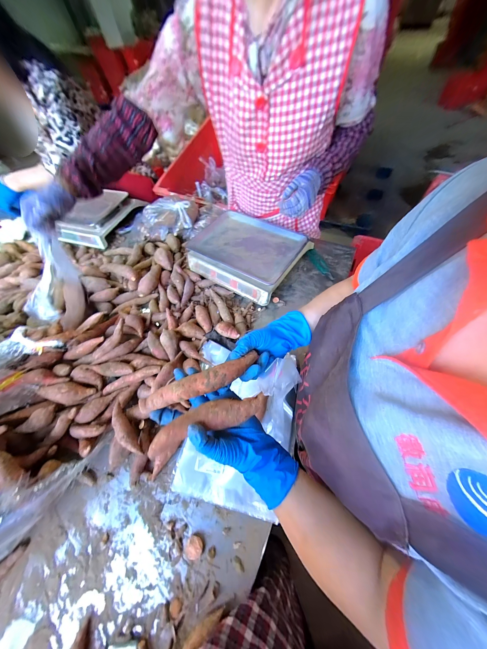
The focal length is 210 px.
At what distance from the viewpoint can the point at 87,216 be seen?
91.3 centimetres

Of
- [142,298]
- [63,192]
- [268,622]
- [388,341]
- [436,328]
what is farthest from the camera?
[142,298]

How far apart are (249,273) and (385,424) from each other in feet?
1.658

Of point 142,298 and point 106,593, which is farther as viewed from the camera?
point 142,298

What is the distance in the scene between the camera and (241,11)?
427 mm

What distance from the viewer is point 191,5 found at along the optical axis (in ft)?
1.451

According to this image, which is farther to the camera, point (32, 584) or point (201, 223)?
point (201, 223)

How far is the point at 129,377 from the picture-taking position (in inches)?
19.75

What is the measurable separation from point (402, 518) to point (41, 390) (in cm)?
65.1

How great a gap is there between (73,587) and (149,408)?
395 millimetres

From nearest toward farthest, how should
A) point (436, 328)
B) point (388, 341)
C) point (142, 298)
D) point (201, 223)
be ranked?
point (436, 328) → point (388, 341) → point (142, 298) → point (201, 223)

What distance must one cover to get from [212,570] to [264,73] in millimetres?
999

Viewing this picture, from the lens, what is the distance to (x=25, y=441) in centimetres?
44.4

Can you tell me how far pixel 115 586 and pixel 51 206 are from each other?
75.9 cm

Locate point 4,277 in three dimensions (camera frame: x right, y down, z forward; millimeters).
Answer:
(-842, -164, 739)

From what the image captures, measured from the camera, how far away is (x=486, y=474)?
12.7 cm

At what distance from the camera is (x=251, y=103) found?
502 millimetres

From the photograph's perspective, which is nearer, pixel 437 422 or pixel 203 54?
pixel 437 422

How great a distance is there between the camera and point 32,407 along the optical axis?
0.468 m

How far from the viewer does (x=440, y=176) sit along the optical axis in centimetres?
135.6

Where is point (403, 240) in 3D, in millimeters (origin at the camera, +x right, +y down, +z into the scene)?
(167, -88, 219)

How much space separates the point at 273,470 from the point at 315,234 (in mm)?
838

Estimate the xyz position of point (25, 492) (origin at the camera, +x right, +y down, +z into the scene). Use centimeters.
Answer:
(-37.0, 28.5, 35.5)
